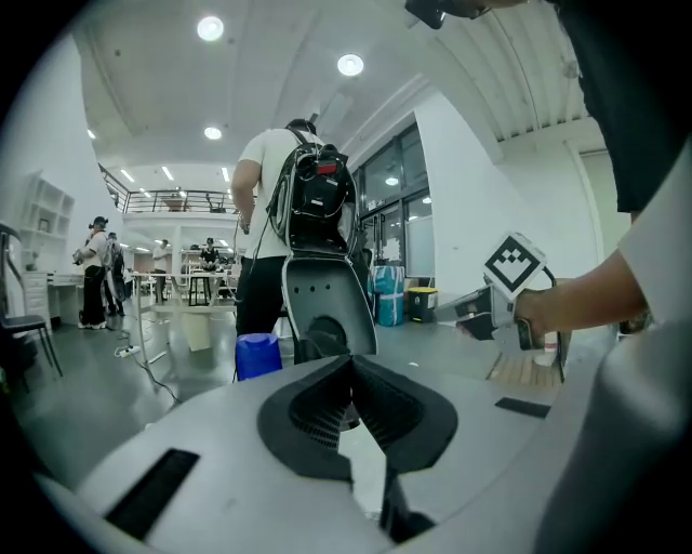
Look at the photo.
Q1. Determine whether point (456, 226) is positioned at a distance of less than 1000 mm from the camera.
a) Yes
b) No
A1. b

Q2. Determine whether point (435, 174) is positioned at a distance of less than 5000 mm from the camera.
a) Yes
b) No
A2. a

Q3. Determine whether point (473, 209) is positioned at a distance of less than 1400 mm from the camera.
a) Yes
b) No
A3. b

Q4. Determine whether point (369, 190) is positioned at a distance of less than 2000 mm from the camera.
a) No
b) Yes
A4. a

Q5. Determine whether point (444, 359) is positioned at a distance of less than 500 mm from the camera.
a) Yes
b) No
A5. b

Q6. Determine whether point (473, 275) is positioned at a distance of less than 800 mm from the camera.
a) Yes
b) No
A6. b

